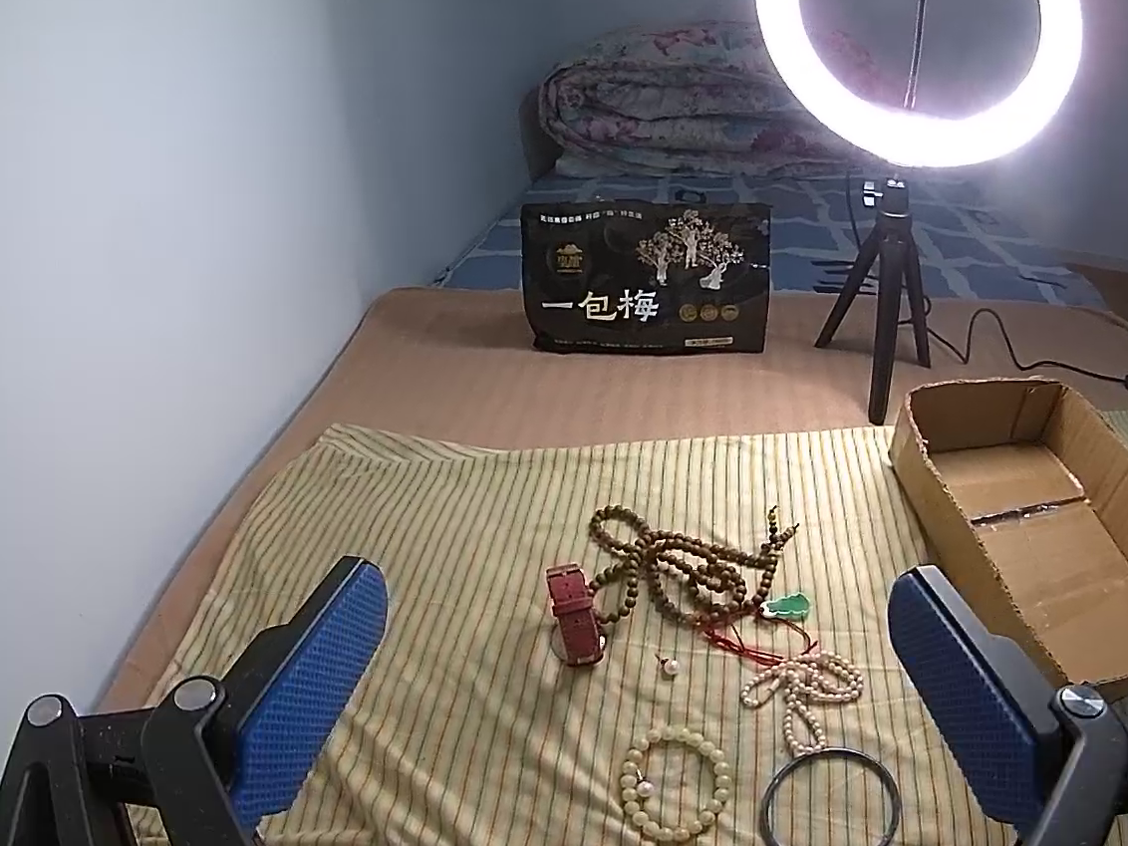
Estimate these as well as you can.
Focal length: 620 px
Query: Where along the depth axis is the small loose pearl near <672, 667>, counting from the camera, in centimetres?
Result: Depth: 31.5cm.
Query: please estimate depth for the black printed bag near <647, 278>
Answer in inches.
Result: 22.5in.
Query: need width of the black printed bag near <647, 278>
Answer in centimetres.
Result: That'd be about 14.6cm.
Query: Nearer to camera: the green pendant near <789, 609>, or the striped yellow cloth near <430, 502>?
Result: It's the green pendant.
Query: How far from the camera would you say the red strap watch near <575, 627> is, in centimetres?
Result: Close to 29.8cm.
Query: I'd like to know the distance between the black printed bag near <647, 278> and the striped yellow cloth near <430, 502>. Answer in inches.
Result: About 11.2in.
